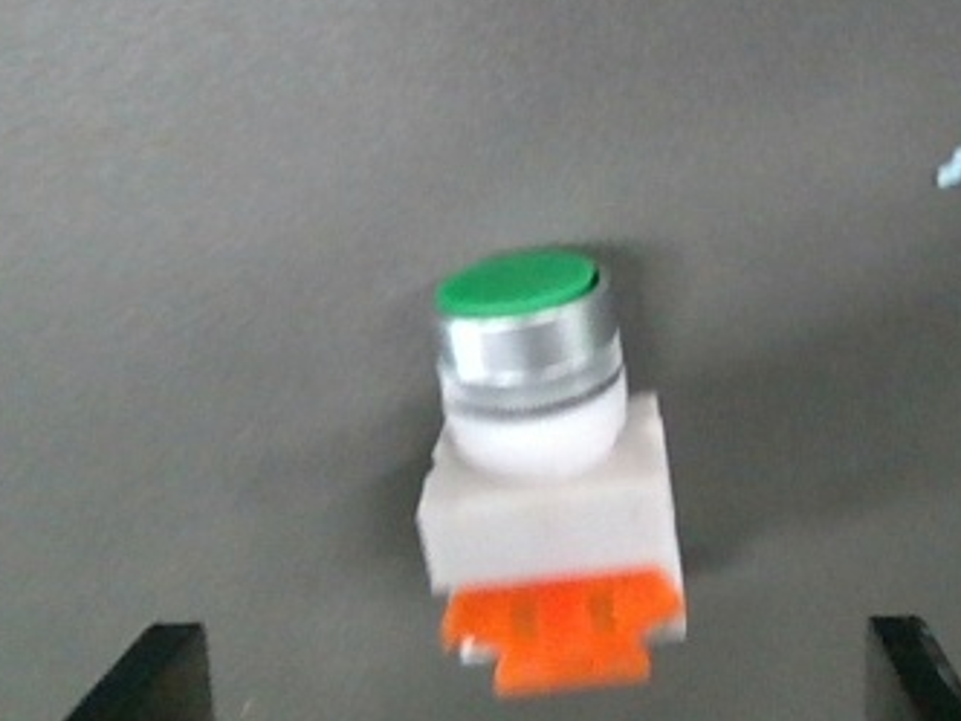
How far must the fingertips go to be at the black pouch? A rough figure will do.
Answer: I can't spot any black pouch.
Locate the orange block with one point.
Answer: [542, 476]
